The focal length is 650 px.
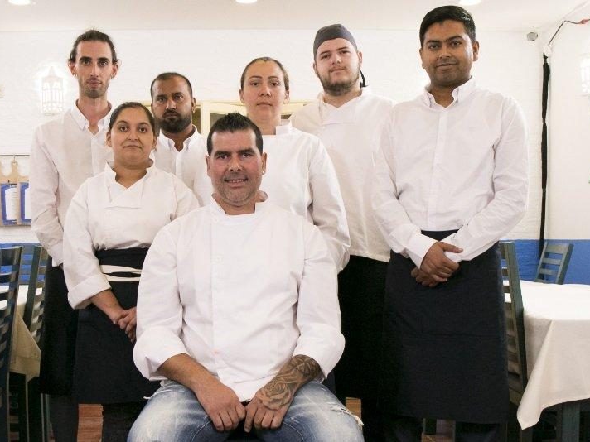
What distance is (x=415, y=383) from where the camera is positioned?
6.79ft

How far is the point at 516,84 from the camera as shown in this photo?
246 inches

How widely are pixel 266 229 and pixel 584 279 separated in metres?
4.17

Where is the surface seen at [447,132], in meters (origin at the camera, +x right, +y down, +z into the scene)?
(0.49, -0.29, 2.12)

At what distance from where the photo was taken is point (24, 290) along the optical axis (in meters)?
3.81

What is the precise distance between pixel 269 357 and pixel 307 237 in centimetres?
36

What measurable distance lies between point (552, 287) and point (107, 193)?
250 cm

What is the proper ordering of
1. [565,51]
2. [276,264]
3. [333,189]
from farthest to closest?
[565,51] → [333,189] → [276,264]

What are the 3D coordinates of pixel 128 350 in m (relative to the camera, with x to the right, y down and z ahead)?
(-0.53, 0.41, 2.06)

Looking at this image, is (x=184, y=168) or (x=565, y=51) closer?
(x=184, y=168)

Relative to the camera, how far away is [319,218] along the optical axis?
90.8 inches

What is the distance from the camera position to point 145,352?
176cm

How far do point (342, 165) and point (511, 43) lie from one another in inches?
174

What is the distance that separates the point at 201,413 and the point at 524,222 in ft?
17.0

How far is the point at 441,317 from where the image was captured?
2.06 m

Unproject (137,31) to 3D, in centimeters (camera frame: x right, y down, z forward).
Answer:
(-148, -179, 611)

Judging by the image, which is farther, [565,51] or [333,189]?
[565,51]

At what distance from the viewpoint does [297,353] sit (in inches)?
69.3

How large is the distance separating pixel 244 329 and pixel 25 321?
1.78 metres

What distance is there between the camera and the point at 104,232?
208 centimetres

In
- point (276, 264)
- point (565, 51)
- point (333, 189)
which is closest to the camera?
point (276, 264)

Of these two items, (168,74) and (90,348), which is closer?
(90,348)

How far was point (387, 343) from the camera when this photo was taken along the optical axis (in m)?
2.16
